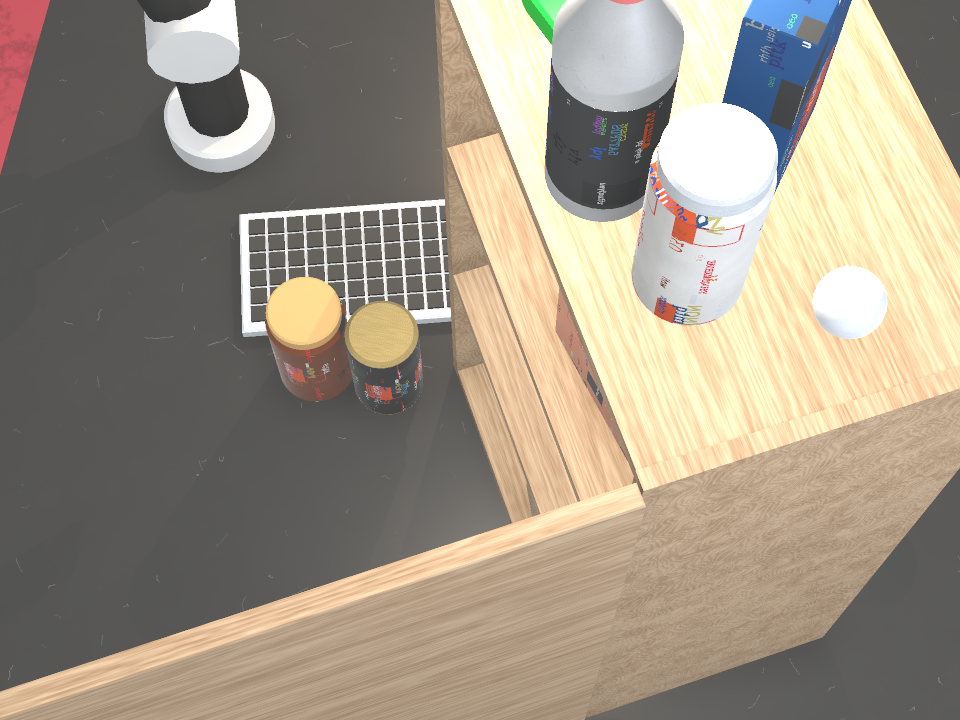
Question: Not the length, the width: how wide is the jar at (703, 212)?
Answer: The real-world width of the jar at (703, 212) is close to 2.3 inches.

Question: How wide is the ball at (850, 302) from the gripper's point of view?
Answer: The width of the ball at (850, 302) is 1.5 inches.

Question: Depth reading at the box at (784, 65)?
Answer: The distance between the lens and the box at (784, 65) is 30.1 inches.

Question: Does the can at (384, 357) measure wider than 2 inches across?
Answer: Yep.

